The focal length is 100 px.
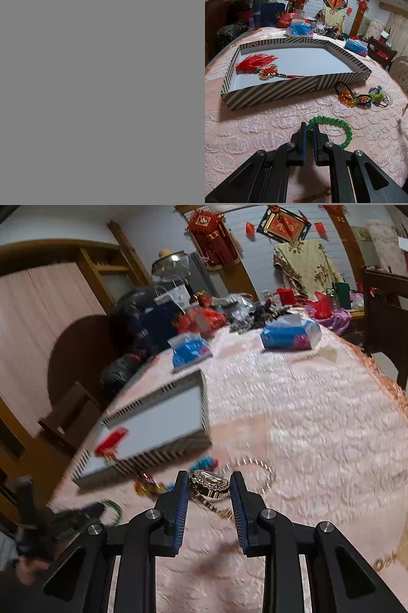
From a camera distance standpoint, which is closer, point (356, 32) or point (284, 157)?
point (284, 157)

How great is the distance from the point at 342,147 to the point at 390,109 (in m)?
0.20

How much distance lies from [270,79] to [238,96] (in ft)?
0.27

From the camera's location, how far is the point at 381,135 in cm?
13.6

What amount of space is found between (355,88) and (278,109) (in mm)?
174

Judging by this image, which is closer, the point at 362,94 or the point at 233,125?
the point at 233,125

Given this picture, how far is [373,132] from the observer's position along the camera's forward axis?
13.9cm

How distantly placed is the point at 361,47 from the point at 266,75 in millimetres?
511

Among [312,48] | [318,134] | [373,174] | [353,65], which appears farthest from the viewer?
[312,48]

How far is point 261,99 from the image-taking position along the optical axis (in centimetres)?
13.3

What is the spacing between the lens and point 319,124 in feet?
0.44

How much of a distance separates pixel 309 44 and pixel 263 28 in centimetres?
54.4

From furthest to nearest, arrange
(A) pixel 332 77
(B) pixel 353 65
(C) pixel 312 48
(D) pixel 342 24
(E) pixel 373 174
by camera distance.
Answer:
1. (D) pixel 342 24
2. (C) pixel 312 48
3. (B) pixel 353 65
4. (A) pixel 332 77
5. (E) pixel 373 174

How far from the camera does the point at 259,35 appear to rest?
0.40 m

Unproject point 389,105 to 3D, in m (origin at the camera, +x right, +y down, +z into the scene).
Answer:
(0.234, 0.011, 0.200)

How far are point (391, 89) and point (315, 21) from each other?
78.9cm

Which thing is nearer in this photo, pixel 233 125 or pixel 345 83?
pixel 233 125

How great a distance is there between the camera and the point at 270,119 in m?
0.13

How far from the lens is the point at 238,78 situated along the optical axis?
0.17 meters

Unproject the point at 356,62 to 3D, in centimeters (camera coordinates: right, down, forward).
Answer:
(15.3, -12.1, 25.7)

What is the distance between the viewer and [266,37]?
1.274 feet

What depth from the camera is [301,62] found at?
23.6 cm

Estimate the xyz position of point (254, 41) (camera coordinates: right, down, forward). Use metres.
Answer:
(-0.161, -0.185, 0.231)
